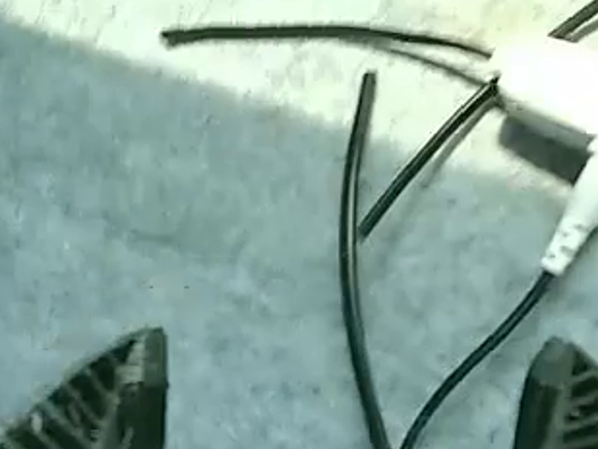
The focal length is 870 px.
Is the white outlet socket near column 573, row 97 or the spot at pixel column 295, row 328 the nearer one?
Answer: The white outlet socket near column 573, row 97.
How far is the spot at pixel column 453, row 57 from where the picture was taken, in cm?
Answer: 30.1cm.
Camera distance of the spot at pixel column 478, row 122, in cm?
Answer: 29.4cm.
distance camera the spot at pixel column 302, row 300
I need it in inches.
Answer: 11.9in.
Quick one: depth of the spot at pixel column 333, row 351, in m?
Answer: 0.296m.
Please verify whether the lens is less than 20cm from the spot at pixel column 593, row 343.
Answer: No.
